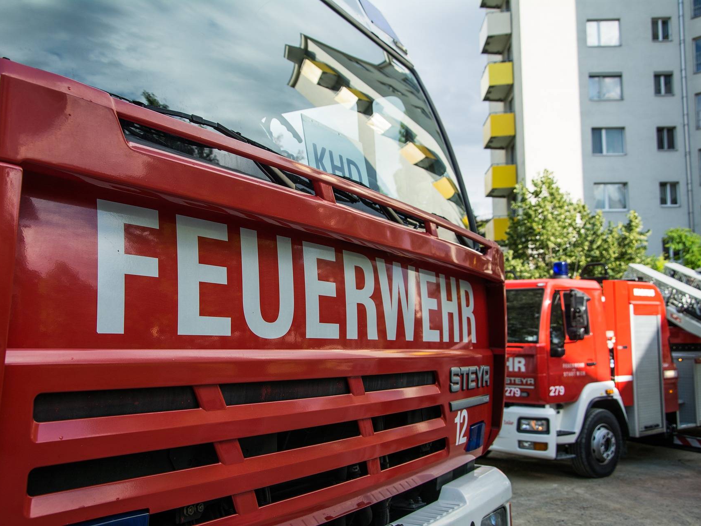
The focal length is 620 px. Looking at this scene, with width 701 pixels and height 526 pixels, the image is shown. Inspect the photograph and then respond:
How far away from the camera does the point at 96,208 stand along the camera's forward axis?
131 centimetres

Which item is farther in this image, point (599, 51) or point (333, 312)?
point (599, 51)

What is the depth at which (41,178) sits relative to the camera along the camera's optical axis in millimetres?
1209

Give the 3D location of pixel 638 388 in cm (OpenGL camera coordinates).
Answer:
(364, -158, -786)

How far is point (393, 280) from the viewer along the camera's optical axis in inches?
87.2

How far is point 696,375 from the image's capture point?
8.54 m

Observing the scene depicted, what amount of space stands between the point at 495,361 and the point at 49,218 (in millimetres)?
2344

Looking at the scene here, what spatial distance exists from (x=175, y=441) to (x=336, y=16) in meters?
1.93

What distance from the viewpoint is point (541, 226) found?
58.6 feet

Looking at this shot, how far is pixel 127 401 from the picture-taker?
132 centimetres

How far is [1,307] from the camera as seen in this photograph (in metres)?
1.09

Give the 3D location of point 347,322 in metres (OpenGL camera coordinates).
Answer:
(-0.01, -0.19, -1.98)

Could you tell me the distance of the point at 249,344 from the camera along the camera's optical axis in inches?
63.7

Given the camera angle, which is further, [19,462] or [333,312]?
[333,312]

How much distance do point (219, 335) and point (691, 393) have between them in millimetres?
8750

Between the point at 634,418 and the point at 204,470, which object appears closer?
the point at 204,470

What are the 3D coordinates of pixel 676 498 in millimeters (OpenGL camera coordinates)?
(3392, -2448, -6472)

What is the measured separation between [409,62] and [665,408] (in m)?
6.89

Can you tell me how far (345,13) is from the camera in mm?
2711

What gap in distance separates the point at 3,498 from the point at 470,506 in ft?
6.18

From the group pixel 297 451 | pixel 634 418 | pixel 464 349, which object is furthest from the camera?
pixel 634 418

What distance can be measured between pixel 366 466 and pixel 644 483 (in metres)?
6.26

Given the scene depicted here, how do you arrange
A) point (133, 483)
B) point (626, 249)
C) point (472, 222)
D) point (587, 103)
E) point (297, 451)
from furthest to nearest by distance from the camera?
point (587, 103)
point (626, 249)
point (472, 222)
point (297, 451)
point (133, 483)
